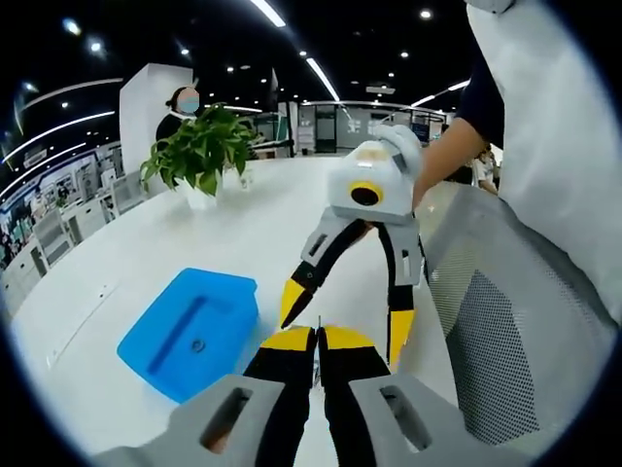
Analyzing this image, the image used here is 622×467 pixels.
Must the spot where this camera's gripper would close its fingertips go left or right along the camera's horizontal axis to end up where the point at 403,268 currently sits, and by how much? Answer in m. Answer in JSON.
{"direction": "right", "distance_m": 0.074}

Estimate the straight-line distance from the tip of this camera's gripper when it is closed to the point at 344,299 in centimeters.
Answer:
16.6

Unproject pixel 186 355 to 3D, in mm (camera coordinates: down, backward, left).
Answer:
(145, -176, 154)

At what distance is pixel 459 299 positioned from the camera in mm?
236

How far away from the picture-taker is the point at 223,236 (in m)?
0.45

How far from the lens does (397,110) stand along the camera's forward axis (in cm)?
490.4

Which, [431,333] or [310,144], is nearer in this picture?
[431,333]

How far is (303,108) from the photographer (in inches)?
196.39

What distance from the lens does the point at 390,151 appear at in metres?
0.15

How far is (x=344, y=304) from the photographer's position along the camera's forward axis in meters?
0.27

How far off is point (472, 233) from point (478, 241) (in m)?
0.02

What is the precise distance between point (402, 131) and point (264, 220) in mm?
427

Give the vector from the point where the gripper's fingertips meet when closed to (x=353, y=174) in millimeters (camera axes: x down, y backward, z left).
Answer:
(-103, -33, -25)

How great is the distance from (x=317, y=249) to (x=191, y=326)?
198 millimetres

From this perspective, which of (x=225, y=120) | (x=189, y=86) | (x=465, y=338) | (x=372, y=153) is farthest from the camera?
(x=189, y=86)

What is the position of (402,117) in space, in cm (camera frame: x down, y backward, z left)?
(-344.6, -496.6, -258.8)

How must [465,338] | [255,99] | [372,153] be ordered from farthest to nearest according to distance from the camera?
[255,99], [465,338], [372,153]

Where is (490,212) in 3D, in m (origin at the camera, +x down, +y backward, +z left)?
(-0.032, -0.223, -0.262)

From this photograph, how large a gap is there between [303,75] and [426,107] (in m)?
3.87

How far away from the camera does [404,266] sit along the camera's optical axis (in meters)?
0.17

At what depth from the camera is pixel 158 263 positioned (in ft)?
1.13

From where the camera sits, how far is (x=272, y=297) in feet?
0.92

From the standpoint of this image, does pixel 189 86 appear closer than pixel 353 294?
No

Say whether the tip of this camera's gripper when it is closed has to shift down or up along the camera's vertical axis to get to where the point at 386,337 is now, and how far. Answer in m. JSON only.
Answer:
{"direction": "down", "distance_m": 0.064}

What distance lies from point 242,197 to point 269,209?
0.19m

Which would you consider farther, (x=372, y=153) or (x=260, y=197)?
(x=260, y=197)

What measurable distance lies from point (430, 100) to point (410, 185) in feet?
22.09
